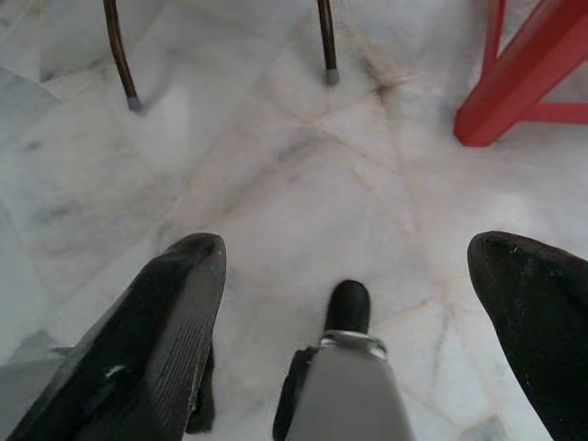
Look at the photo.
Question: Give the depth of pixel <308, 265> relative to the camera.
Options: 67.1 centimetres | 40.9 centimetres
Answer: 67.1 centimetres

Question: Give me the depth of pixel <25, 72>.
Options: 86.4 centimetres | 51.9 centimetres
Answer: 86.4 centimetres

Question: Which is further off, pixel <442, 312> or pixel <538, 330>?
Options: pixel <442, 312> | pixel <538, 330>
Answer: pixel <442, 312>

